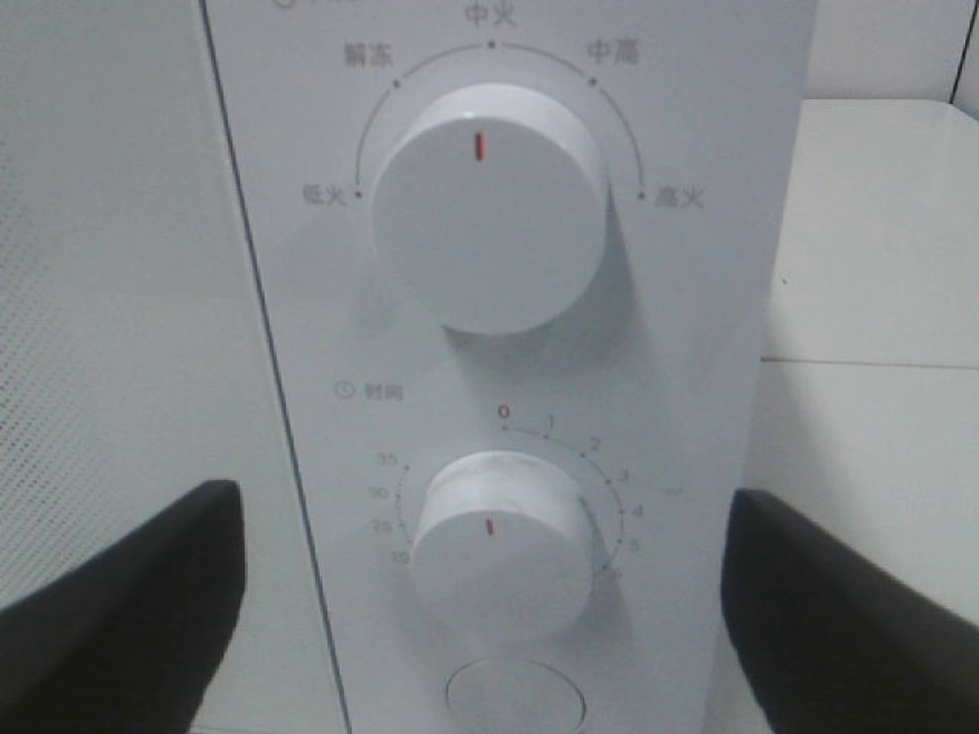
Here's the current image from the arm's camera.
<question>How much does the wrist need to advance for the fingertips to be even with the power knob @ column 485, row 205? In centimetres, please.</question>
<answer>About 1.1 cm.</answer>
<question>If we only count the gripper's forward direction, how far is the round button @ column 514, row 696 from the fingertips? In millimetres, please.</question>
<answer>The round button @ column 514, row 696: 46 mm.</answer>
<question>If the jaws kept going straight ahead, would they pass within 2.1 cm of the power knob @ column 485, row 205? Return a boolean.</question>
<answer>false</answer>
